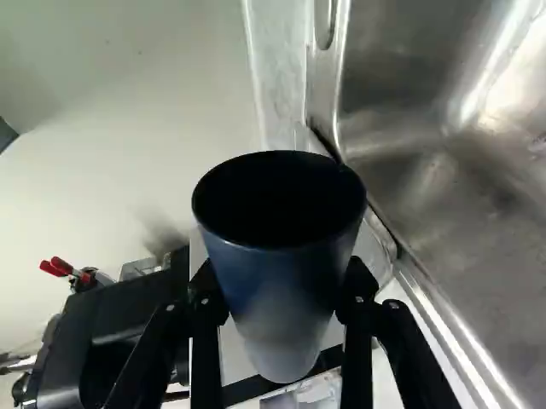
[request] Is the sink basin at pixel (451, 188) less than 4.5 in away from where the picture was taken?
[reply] No
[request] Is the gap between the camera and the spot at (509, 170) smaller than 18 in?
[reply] Yes
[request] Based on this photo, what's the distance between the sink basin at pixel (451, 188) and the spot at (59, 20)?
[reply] Approximately 22.5 in
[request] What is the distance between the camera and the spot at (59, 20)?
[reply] Approximately 10.2 in
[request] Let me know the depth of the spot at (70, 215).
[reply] Approximately 18.9 in
